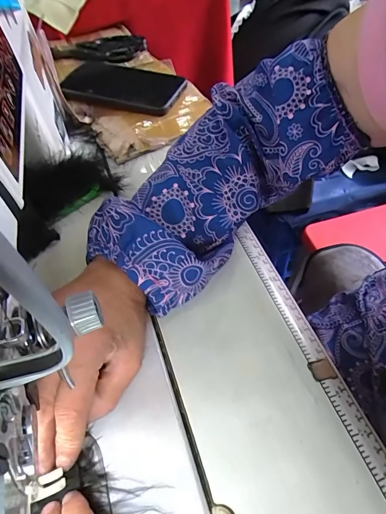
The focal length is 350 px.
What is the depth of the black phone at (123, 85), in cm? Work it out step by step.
Opposite edges: (65, 77), (178, 97)
Actual size across the view ≈ 15.5 cm
Apparent size = √((178 − 65)² + (97 − 77)²) = 115 px
Distance = focal length × actual size ÷ apparent size = 350 × 15.5 ÷ 115 = 47.2 cm
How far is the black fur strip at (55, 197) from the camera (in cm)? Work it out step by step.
Opposite edges: (22, 255), (120, 177)
Actual size across the view ≈ 12.1 cm
Apparent size = √((120 − 22)² + (255 − 177)²) = 125 px
Distance = focal length × actual size ÷ apparent size = 350 × 12.1 ÷ 125 = 33.9 cm
